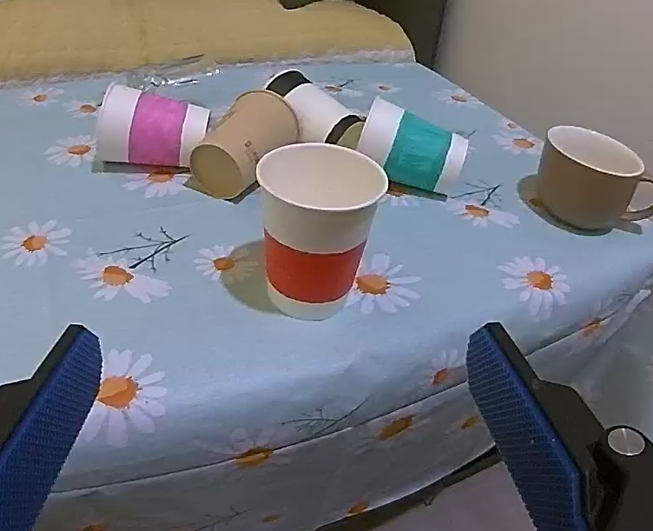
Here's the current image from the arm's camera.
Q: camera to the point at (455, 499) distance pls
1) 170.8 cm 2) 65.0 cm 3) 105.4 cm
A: 2
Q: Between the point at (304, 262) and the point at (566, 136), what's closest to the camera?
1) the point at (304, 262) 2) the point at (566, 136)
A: 1
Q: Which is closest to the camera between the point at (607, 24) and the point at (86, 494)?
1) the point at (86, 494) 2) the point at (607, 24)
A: 1
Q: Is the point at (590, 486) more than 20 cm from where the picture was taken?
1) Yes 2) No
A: 2
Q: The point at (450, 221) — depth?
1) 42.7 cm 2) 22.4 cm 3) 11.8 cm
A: 1
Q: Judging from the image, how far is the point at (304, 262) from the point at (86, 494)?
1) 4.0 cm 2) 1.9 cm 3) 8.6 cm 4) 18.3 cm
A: 4
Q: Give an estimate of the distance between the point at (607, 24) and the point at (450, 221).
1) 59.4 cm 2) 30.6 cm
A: 1
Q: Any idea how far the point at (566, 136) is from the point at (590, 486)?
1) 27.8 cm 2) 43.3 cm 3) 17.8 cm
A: 2
